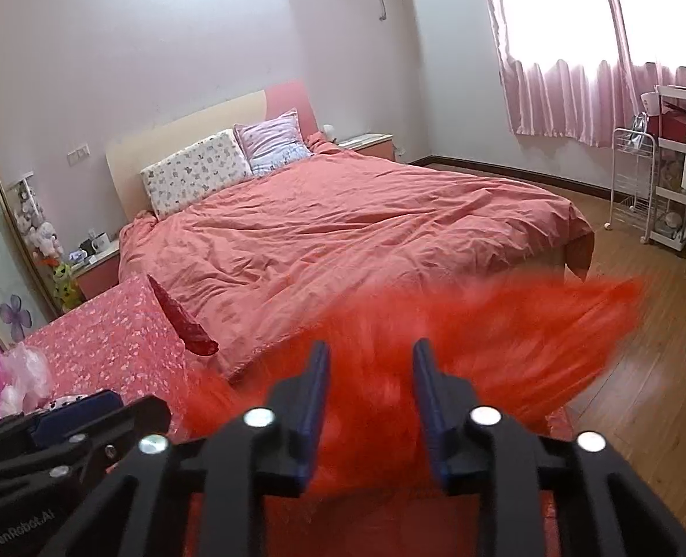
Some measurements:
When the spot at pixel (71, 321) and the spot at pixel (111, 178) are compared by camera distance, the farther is the spot at pixel (111, 178).
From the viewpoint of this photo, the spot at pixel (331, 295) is 2.5 ft away.
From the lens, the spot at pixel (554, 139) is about 6.3 ft away.
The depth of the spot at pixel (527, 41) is 5.5 ft.
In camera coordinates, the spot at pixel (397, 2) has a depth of 7.8 ft.
